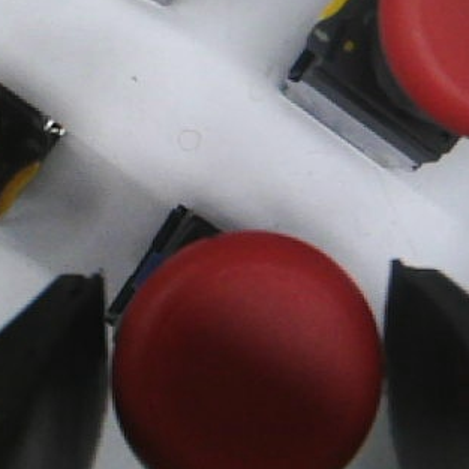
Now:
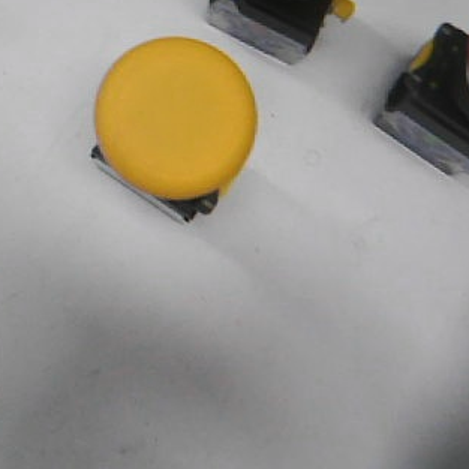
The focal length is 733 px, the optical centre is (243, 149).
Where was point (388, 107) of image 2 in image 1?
[293, 74]
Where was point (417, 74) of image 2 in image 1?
[323, 29]
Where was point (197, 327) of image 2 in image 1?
hidden
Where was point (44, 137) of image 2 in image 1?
out of view
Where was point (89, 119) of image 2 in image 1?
out of view
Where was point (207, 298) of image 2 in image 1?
hidden
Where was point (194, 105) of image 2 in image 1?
out of view
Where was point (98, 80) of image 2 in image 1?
out of view
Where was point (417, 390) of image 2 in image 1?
hidden
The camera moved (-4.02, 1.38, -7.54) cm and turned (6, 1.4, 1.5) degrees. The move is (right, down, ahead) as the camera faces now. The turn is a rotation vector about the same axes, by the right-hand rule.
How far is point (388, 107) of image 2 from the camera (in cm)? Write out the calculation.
In image 1: (293, 74)
Lens distortion: small
Corrected for the turn = (293, 74) rotated by (-6, -1.4, -1.5) degrees = (274, 150)
Parallax in x = 274 - 388 = -114 px
Pixels from centre = 274 - 243 = 31 px
Depth = (focal length * move right - pixels from centre * move ahead) / parallax = (733 * (-4.02) - 31 * (-7.54)) / (-114) = (-2946.66 - (-233.74)) / (-114) = -2712.92 / (-114) = 23.8 cm
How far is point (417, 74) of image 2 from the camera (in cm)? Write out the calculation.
In image 1: (323, 29)
Lens distortion: small
Corrected for the turn = (323, 29) rotated by (-6, -1.4, -1.5) degrees = (302, 105)
Parallax in x = 302 - 417 = -115 px
Pixels from centre = 302 - 243 = 59 px
Depth = (focal length * move right - pixels from centre * move ahead) / parallax = (733 * (-4.02) - 59 * (-7.54)) / (-115) = (-2946.66 - (-444.86)) / (-115) = -2501.8 / (-115) = 21.8 cm
